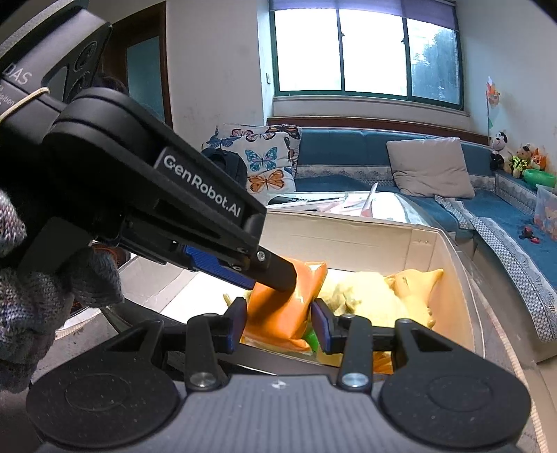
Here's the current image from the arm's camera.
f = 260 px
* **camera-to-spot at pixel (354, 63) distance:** 207 cm.
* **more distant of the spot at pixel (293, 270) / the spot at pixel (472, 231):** The spot at pixel (472, 231).
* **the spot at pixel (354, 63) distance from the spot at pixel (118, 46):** 254 cm.
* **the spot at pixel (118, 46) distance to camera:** 180 cm.
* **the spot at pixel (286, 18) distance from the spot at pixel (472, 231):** 255 cm.
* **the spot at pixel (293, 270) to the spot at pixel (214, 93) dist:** 209 cm.
